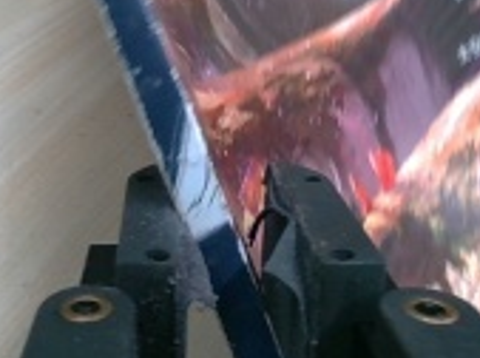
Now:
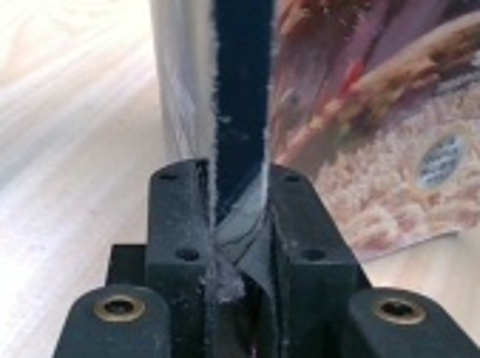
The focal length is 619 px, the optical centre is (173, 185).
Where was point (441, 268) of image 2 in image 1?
out of view
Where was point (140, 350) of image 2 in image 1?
on the gripper
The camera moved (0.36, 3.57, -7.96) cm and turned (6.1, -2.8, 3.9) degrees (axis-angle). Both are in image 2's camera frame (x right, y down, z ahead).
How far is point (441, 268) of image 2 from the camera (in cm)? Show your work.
In image 1: out of view, so can't triangulate
Depth ≈ 24.2 cm
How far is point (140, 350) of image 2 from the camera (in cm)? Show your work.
In image 1: it moves with the camera, so can't triangulate
Depth ≈ 6.5 cm
